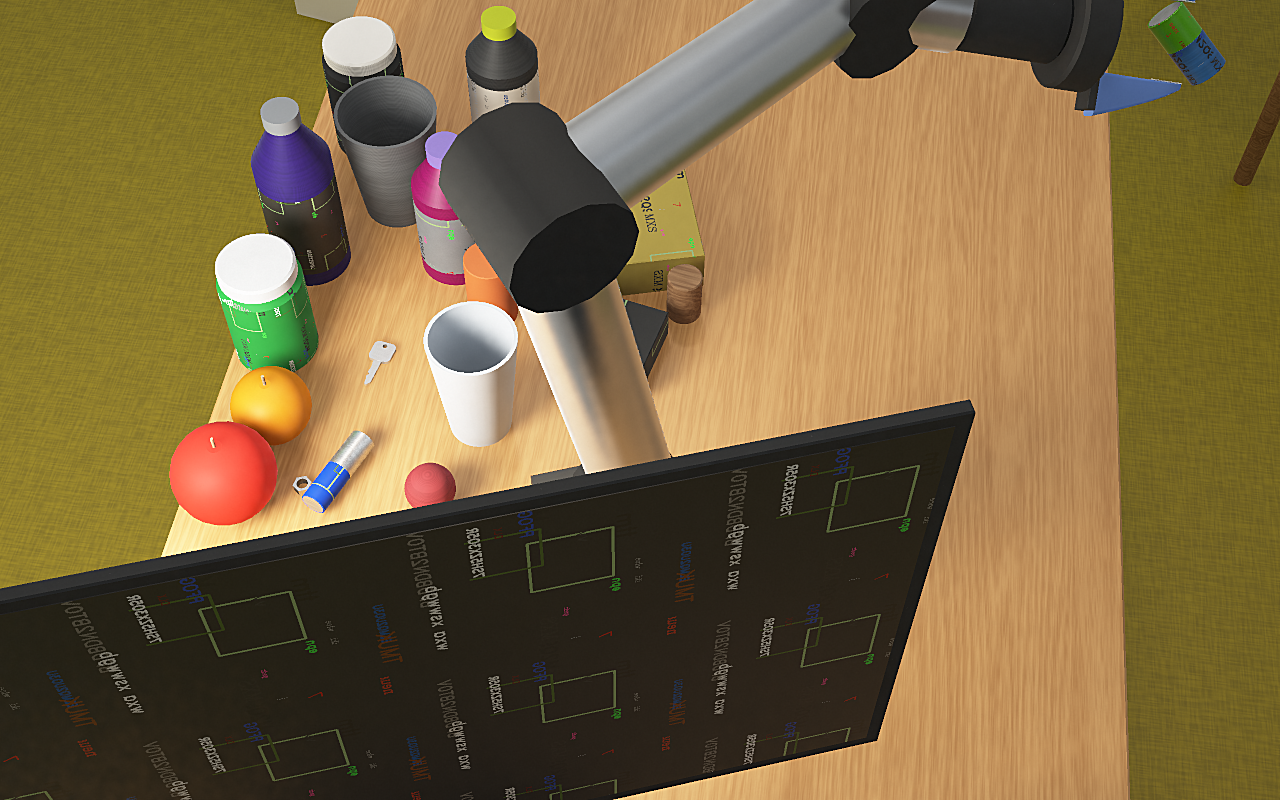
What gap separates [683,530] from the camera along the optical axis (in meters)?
0.809

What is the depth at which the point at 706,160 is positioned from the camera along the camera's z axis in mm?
1522

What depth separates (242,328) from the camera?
1.321 m

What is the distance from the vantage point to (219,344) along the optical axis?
236.1cm

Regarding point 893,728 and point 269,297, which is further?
point 269,297

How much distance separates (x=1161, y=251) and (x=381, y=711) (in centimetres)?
187.1

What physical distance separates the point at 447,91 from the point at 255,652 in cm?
86.9

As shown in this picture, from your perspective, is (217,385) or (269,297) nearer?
(269,297)

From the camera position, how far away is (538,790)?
1.024 meters

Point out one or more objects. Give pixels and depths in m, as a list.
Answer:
- battery (338, 471): 1.299 m
- cup (473, 350): 1.320 m

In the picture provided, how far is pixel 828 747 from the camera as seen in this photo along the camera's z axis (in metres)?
1.081

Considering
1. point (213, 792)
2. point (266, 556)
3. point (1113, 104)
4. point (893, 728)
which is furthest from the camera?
point (893, 728)

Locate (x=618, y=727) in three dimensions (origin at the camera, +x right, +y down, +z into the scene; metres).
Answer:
(-0.013, 0.192, 0.977)

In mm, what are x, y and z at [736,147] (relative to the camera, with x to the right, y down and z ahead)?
(89, -232, 1531)

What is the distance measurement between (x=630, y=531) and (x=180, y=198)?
1.893 m

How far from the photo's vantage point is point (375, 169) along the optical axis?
4.588ft

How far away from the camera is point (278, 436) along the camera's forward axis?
1.306m

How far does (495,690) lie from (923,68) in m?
0.910
